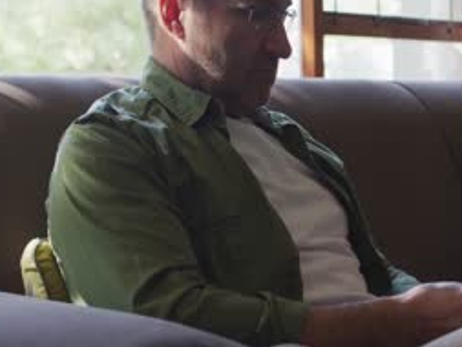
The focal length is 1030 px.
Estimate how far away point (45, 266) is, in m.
1.28
